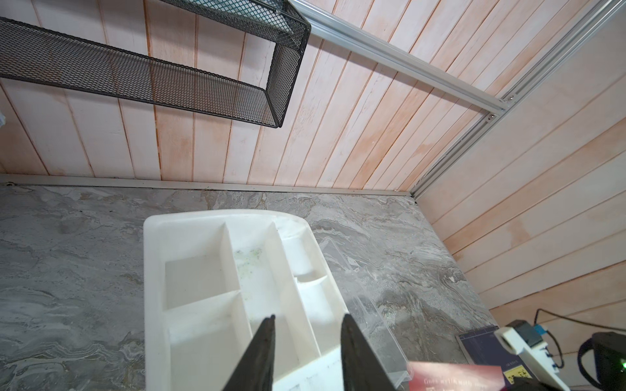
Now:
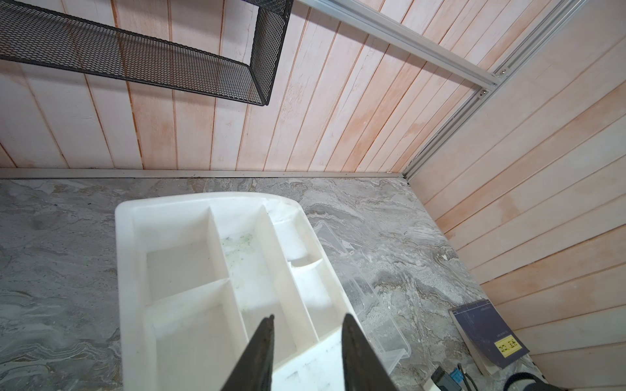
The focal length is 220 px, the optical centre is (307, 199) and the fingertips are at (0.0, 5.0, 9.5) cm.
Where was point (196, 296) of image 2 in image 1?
[208, 306]
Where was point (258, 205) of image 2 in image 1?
[269, 222]
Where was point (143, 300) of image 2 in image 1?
[162, 307]
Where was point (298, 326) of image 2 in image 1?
[302, 340]
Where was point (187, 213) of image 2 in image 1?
[205, 228]
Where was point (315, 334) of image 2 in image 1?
[318, 349]
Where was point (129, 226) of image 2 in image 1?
[154, 238]
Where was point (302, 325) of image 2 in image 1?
[305, 339]
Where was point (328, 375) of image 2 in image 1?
[328, 390]
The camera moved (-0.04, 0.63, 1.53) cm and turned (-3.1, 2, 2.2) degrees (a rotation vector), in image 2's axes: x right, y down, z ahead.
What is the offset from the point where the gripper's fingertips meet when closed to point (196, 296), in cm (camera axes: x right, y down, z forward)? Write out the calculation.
Match in image 1: (208, 306)
Lens distortion: small
Without the rotation = (208, 306) rotated by (3.1, -2, -2.2) degrees = (205, 297)
Parallax in x = 205 - 196 = 9 px, too small to triangulate
Depth: about 15.3 cm
Right of the camera: about -7.8 cm
Down from the camera: about 6.3 cm
Offset = (right, down, depth) - fingertips = (-7.8, 6.3, 15.3) - (0.0, 5.0, 9.5) = (-7.8, 1.3, 5.8) cm
Between the fingers? no
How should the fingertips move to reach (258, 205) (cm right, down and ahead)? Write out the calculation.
Match in image 1: (269, 222)
Lens distortion: small
Without the rotation = (269, 222) rotated by (3.1, -2, -2.2) degrees = (262, 212)
Parallax in y = 212 - 205 = 7 px, too small to triangulate
Depth: about 21.8 cm
Right of the camera = (x - centre x) * depth / focal length = (258 - 307) * 21.8 / 220 = -4.9 cm
Down from the camera = (y - centre y) * depth / focal length = (205 - 199) * 21.8 / 220 = 0.6 cm
Offset = (right, down, depth) - fingertips = (-4.9, 0.6, 21.8) - (0.0, 5.0, 9.5) = (-4.9, -4.4, 12.3) cm
Between the fingers? no
